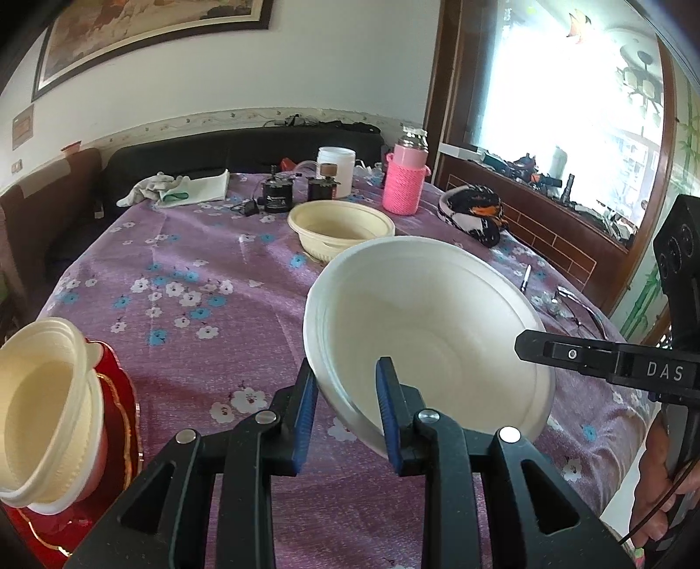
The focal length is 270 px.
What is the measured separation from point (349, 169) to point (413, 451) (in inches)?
23.07

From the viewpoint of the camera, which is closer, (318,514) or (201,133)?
(318,514)

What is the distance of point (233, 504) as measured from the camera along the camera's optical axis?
4.4 centimetres

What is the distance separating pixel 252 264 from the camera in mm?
328

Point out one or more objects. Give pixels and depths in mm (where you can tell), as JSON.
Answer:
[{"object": "white jar", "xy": [345, 173], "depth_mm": 553}, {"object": "red plate", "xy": [117, 433]}, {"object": "cloth", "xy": [174, 187], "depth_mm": 516}, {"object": "pink-sleeved bottle", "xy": [404, 179], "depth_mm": 497}, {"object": "large white bowl", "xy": [432, 324], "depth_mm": 181}, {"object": "cream bowl", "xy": [341, 228], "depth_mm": 420}]

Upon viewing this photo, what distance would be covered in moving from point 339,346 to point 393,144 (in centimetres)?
201.0

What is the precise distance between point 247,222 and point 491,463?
46.9 cm

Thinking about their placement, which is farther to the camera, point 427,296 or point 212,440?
point 427,296

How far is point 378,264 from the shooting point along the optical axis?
0.169 m

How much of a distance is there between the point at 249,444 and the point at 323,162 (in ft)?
1.892

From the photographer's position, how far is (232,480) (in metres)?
0.051

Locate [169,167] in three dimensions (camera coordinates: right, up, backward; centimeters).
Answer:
(-102.9, 72.9, -115.7)

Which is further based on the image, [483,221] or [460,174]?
[460,174]

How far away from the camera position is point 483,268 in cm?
17.8

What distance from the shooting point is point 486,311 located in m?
0.175

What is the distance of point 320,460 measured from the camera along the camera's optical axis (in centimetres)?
15.4

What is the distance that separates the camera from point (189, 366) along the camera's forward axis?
0.647 ft

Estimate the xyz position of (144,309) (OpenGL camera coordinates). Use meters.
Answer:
(-0.229, -0.017, -0.237)
